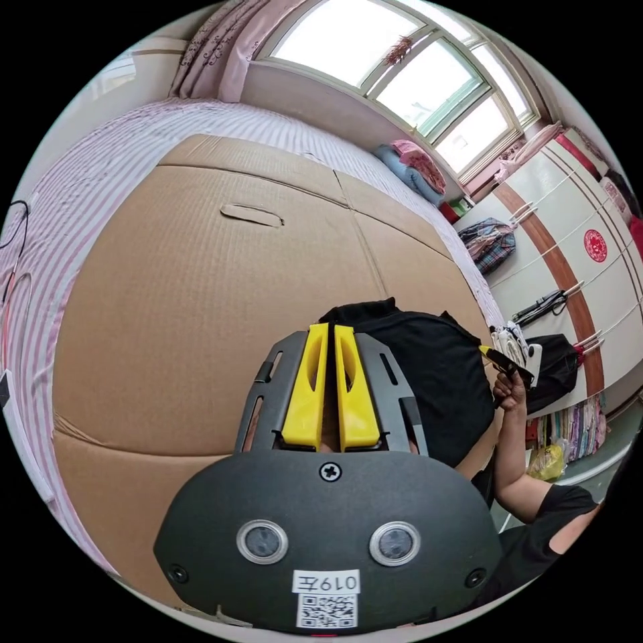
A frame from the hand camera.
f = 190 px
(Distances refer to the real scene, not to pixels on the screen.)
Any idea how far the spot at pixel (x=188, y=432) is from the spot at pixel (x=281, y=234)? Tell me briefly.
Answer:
About 46.0 centimetres apart.
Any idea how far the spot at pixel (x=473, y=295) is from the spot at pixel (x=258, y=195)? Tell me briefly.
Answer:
About 144.8 centimetres apart.
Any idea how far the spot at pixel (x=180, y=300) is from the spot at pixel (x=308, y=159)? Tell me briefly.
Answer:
About 98.1 centimetres apart.
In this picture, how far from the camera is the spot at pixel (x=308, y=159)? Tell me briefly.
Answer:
I'd say 75.3 centimetres.
